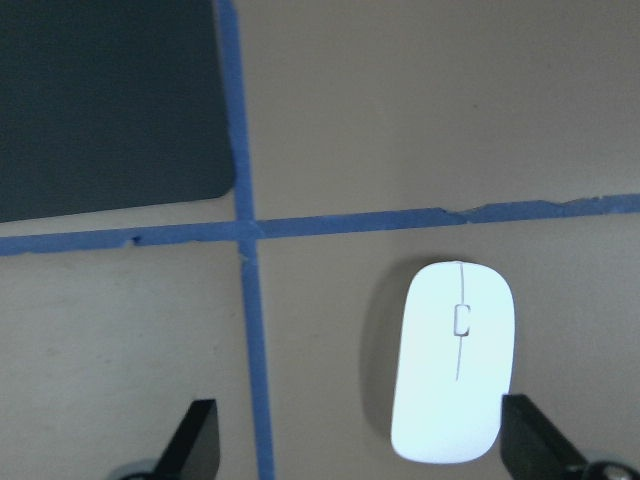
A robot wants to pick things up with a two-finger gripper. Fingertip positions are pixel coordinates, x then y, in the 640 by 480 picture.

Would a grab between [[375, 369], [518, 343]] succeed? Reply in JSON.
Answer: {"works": true}

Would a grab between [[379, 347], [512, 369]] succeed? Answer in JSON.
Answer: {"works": true}

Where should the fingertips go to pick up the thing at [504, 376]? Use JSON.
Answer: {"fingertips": [[373, 353], [521, 362]]}

